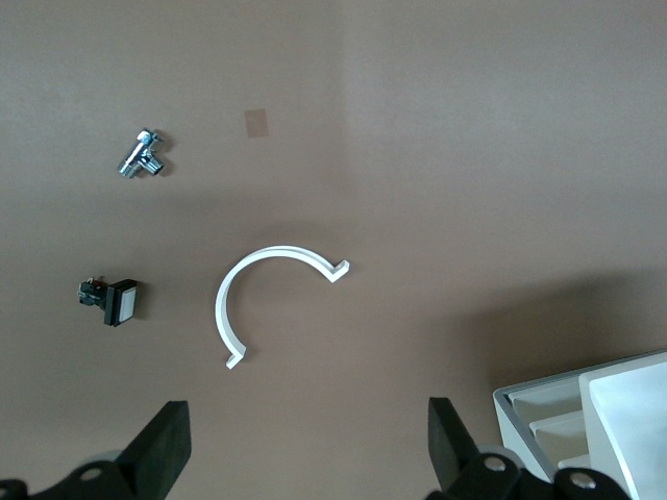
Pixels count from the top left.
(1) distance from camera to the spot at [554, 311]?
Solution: Roughly 515 millimetres from the viewpoint.
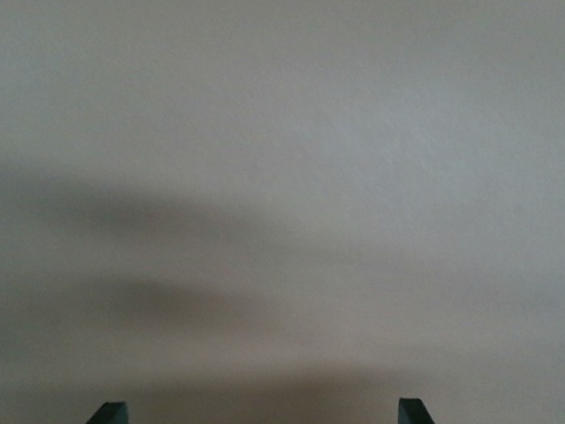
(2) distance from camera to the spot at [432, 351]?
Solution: Roughly 369 millimetres from the viewpoint.
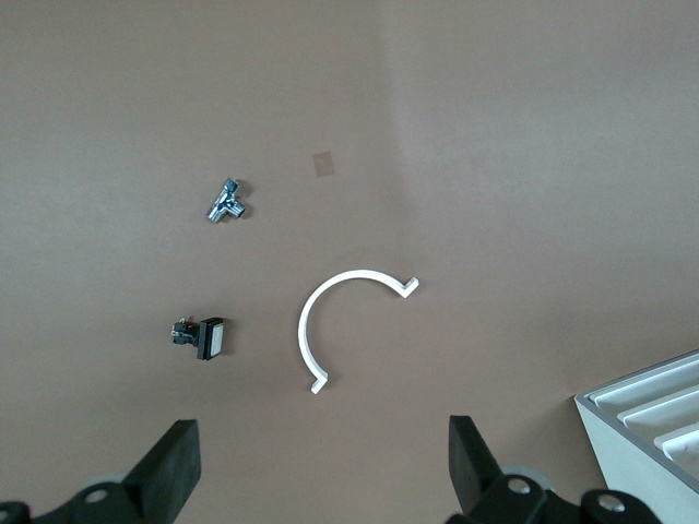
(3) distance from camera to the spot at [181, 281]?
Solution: Roughly 558 millimetres from the viewpoint.
